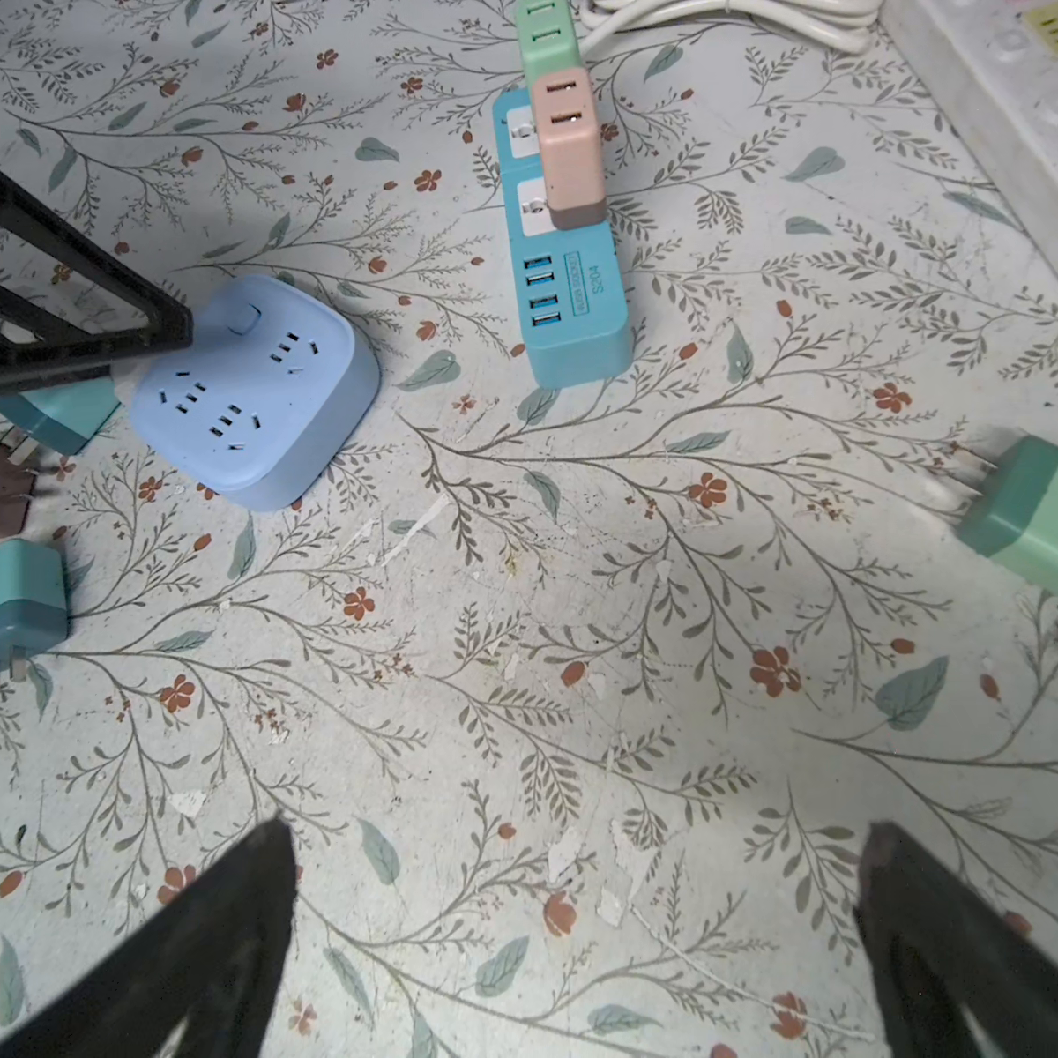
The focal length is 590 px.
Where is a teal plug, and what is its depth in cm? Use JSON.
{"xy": [1, 592], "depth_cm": 26.4}
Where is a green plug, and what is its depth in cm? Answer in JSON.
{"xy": [1053, 519], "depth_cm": 21.1}
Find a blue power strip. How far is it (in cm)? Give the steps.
Position in the image: (570, 299)
Endpoints: (510, 244), (608, 226)
Apparent size = sqrt((608 - 510)^2 + (244 - 226)^2) = 100 px
Physical size ≈ 4.7 cm
Depth = focal length * physical size / apparent size = 590 * 4.7 / 100 = 27.7 cm
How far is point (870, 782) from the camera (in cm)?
21.5
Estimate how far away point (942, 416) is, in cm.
25.7
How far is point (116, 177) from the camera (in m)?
0.39
